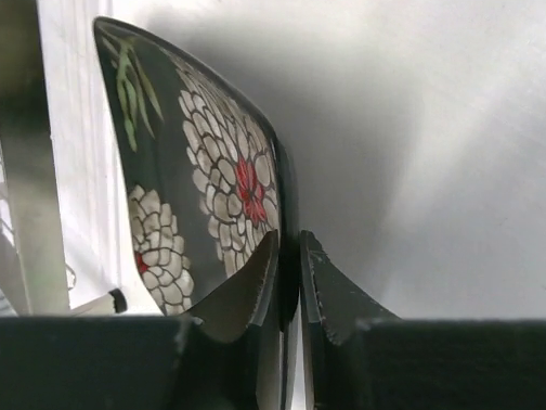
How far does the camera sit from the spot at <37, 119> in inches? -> 10.7 inches
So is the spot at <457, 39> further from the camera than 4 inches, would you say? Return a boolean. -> True
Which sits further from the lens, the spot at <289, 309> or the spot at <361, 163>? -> The spot at <361, 163>
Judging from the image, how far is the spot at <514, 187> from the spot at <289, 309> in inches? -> 3.4 inches
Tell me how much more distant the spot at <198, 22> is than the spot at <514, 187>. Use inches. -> 3.4 inches
